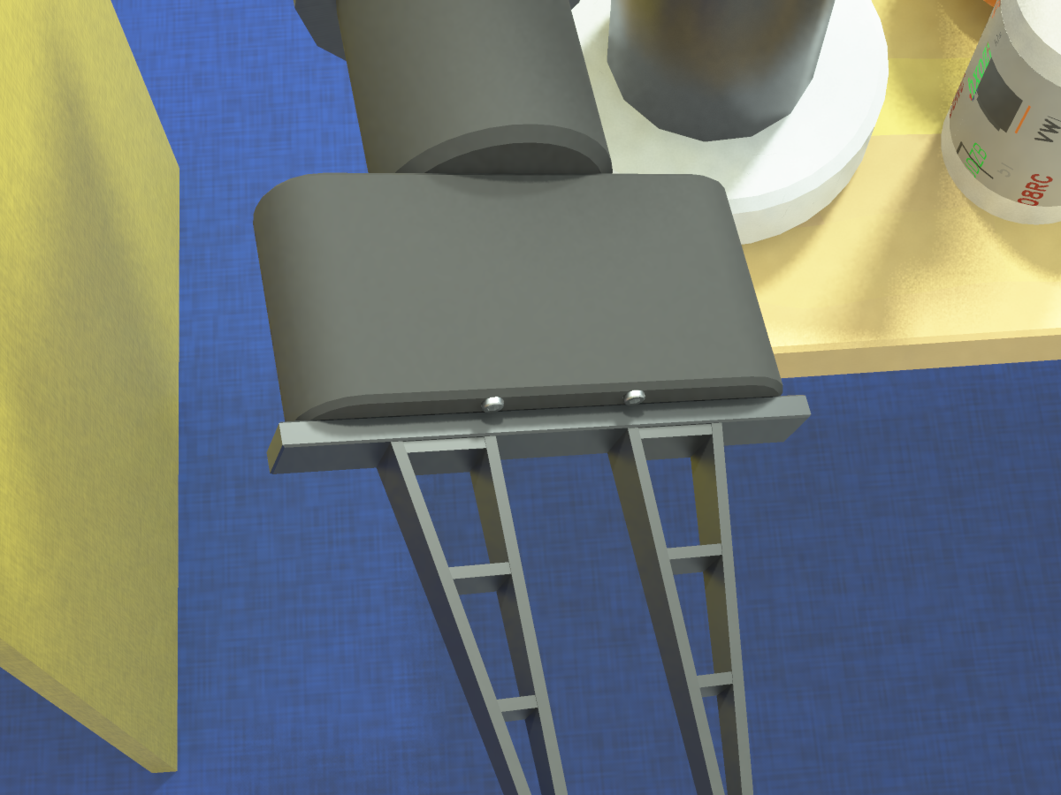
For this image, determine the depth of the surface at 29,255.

1.016 meters

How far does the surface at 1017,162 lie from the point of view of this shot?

0.610 meters

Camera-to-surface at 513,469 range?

1.441 meters

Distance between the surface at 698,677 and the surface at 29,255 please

0.750 meters

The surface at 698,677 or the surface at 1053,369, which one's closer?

the surface at 698,677

